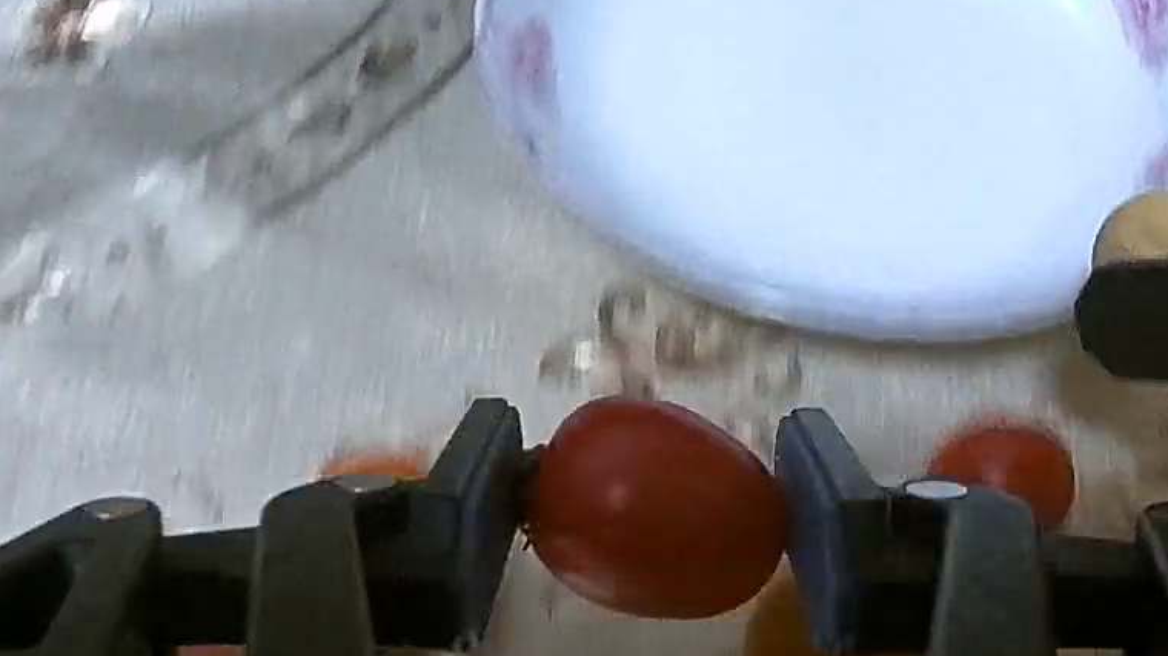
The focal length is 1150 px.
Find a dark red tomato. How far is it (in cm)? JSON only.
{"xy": [658, 516], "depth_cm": 13.1}
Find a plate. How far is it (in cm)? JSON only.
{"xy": [855, 65], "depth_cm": 28.3}
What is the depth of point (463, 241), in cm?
25.2
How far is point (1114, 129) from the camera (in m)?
0.261
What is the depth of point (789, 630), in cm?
17.5
